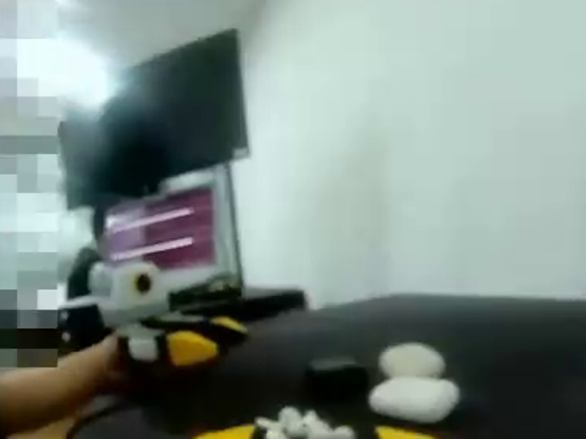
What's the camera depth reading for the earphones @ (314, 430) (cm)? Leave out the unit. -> 16.1
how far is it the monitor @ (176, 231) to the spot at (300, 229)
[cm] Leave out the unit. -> 63.0
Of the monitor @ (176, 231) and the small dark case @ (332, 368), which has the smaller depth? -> small dark case
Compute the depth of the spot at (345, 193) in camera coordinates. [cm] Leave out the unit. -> 102.6
